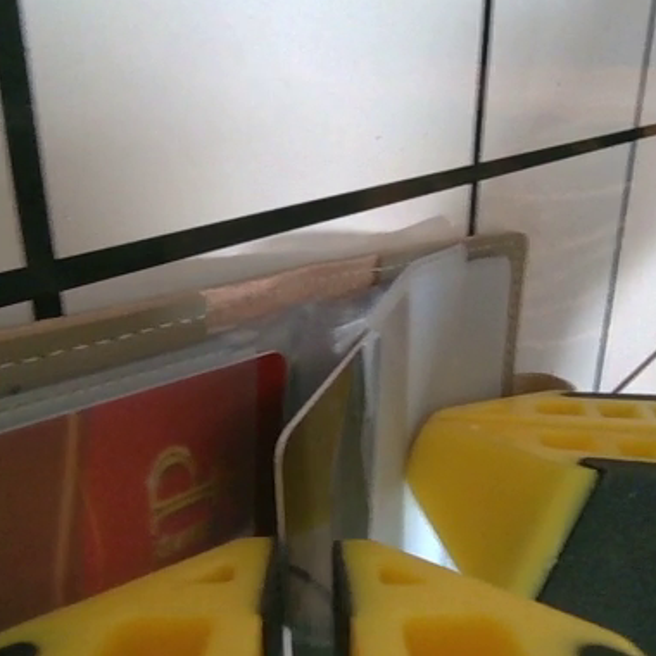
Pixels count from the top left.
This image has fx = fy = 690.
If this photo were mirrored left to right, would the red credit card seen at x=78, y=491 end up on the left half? No.
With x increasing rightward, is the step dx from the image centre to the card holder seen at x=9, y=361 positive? No.
